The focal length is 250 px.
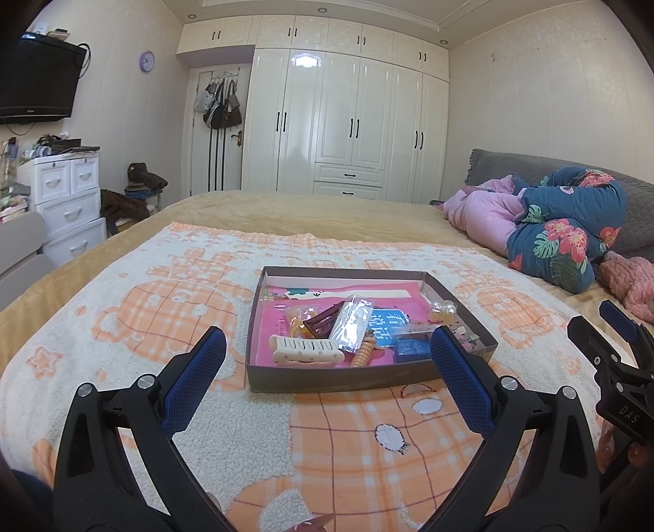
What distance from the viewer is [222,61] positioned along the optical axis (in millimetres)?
2224

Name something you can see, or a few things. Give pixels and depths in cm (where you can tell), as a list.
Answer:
- clear packet [352, 319]
- blue printed card [388, 323]: 34.7 cm
- cream hair clip [305, 351]: 23.1 cm
- shallow brown box [339, 379]: 21.9 cm

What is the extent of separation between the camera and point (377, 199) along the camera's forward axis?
279.1 cm

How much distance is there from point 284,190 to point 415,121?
173.3 cm

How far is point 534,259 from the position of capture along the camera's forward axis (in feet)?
1.911

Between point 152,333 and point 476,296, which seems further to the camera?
point 476,296

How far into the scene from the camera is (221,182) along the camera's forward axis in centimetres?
295.5

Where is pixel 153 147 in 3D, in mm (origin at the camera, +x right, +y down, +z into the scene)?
(-1844, -1205, 2023)

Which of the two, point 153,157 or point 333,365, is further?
point 153,157

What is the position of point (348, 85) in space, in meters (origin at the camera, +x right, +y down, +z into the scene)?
(0.239, -1.920, 2.284)

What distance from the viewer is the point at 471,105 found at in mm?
2026

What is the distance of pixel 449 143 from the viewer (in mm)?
2541

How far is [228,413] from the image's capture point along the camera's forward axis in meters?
0.183

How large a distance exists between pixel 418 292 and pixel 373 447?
12.93 inches

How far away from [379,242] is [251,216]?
477mm

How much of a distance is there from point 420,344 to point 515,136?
231.0cm

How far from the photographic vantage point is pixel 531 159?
1.313 metres

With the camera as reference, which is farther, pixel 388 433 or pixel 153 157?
pixel 153 157
